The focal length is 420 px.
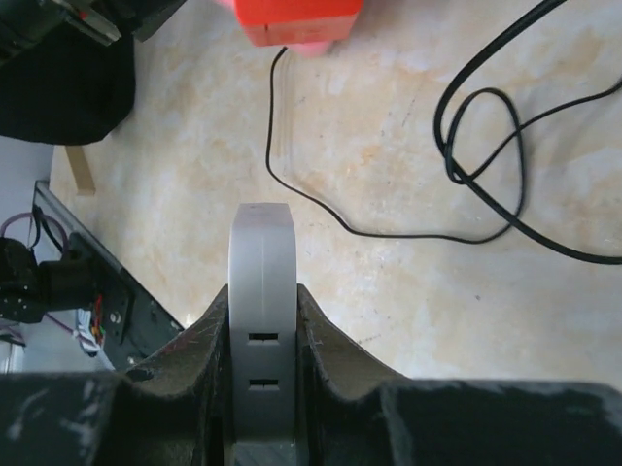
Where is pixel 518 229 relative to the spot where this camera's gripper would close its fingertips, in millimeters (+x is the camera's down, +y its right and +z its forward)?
(-23, 111, 54)

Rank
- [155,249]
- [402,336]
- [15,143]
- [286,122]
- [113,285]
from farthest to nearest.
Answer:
1. [15,143]
2. [113,285]
3. [155,249]
4. [286,122]
5. [402,336]

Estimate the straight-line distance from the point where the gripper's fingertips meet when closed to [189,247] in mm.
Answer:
266

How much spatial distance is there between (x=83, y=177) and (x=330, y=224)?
16.33 inches

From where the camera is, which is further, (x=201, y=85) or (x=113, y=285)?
(x=113, y=285)

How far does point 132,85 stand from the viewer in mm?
464

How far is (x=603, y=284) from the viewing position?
18.8 centimetres

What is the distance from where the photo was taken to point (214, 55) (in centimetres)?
37.0

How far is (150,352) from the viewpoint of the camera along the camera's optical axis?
17.12 inches

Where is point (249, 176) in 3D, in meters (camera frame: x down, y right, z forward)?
(-0.046, -0.051, 0.339)

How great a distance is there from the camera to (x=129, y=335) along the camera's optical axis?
18.21 inches

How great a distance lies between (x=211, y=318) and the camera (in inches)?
4.37

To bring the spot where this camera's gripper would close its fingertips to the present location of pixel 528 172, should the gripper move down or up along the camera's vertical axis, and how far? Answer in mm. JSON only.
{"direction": "up", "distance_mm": 50}

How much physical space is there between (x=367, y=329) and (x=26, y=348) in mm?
753

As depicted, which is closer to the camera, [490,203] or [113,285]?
[490,203]

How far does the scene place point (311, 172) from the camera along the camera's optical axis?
0.30 m

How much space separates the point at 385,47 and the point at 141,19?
0.561ft

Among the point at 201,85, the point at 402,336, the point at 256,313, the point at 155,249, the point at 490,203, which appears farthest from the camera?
the point at 155,249

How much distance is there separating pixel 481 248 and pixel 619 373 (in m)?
0.08

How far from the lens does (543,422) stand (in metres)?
0.03

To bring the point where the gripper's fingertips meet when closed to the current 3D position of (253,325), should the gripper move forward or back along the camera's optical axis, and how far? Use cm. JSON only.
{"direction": "back", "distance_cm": 4.3}

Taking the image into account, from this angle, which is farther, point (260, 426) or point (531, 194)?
point (531, 194)

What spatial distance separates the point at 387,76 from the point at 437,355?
6.52 inches

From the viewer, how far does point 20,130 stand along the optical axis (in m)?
0.40

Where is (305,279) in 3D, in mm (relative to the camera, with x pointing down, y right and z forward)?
(33, -4, 298)

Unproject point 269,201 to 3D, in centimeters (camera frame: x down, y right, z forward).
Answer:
(-2.4, -3.2, 32.3)

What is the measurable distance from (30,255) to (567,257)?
1.701 ft
